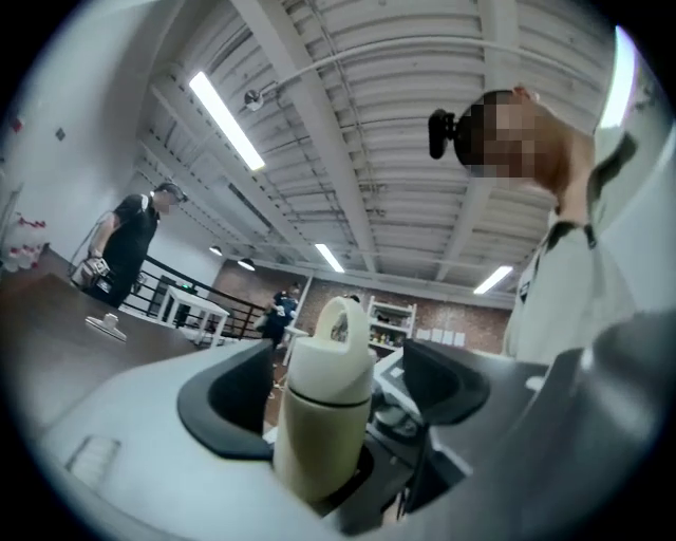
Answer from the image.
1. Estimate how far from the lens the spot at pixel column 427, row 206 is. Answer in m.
2.01 meters.
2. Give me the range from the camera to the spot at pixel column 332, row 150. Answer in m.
1.34 meters.
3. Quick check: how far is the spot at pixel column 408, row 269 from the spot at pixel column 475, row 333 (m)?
2.28 meters.
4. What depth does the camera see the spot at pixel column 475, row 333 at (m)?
2.89 meters.
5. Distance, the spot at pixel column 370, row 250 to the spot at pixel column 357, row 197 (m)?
1.26 meters.
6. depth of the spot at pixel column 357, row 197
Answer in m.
2.12 meters.
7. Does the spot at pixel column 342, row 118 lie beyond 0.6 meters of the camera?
Yes.
